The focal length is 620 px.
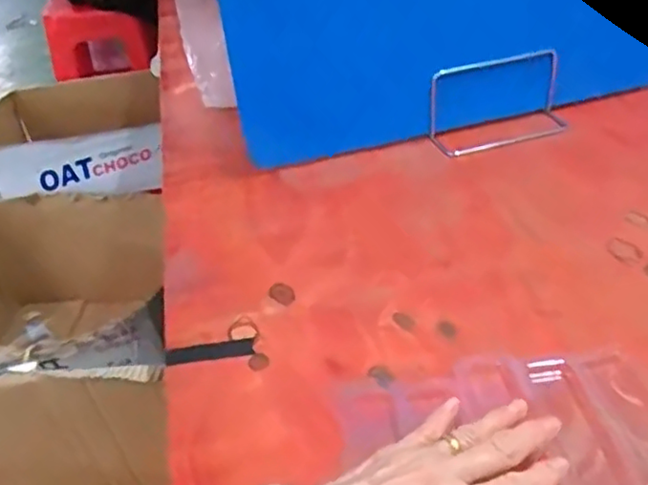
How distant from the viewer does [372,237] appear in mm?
577

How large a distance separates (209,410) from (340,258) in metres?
0.19

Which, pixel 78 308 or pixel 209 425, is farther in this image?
pixel 78 308

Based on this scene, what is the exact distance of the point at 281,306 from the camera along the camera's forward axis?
508 mm

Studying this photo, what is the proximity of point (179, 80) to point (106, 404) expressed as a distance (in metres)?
0.59

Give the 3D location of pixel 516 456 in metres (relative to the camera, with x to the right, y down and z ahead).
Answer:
(0.104, 0.116, 0.335)

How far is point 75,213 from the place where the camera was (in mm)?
1520

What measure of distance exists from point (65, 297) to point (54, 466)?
106.5 cm

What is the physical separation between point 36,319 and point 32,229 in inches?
9.06

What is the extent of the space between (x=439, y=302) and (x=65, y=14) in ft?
7.81

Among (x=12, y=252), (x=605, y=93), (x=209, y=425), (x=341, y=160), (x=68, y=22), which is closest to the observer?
(x=209, y=425)

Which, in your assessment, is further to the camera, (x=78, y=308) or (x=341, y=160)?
(x=78, y=308)

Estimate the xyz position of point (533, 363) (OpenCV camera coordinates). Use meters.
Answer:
(0.150, 0.086, 0.442)

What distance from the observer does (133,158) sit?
1546 millimetres

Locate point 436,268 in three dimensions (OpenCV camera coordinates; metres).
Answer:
(0.097, 0.023, 0.536)

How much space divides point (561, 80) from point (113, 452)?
0.65 meters

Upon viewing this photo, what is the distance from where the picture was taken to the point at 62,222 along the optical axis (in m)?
1.52

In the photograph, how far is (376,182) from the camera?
2.130ft

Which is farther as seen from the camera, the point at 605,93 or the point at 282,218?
the point at 605,93

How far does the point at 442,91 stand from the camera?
0.69 m

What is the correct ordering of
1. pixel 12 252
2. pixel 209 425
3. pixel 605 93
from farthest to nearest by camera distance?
pixel 12 252 → pixel 605 93 → pixel 209 425

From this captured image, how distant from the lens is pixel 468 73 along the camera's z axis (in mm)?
688

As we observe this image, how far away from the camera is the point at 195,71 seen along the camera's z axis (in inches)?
38.05
